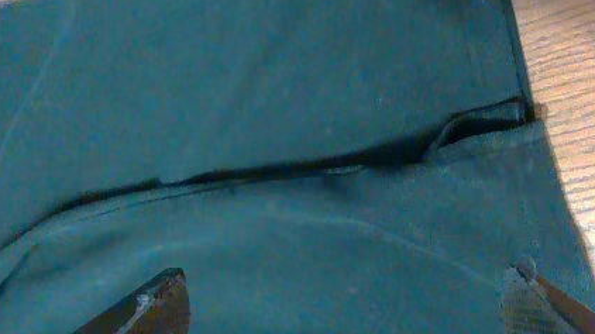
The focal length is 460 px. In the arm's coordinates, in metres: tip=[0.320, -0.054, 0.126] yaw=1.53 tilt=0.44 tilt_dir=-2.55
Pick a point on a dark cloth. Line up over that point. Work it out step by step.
Dark cloth: pixel (185, 114)
Where the gripper would land: (419, 186)
Offset right in the picture ≈ -0.133 m
Offset up in the picture ≈ 0.034 m
Picture right, in the arm's axes = (cos(yaw), sin(yaw)) = (cos(1.53), sin(1.53)) = (0.041, 0.999)
Picture up, in the arm's axes = (-sin(yaw), cos(yaw)) = (-0.999, 0.041)
Move = offset right × picture right + offset up × picture up = -0.133 × (0.041, 0.999) + 0.034 × (-0.999, 0.041) = (-0.039, -0.131) m
New position = tip + move = (0.320, -0.054) + (-0.039, -0.131) = (0.281, -0.185) m
Distance to move = √((-0.039)² + (-0.131)²) = 0.137 m
Already lined up (within 0.02 m)? 0.137 ≥ 0.02, so no
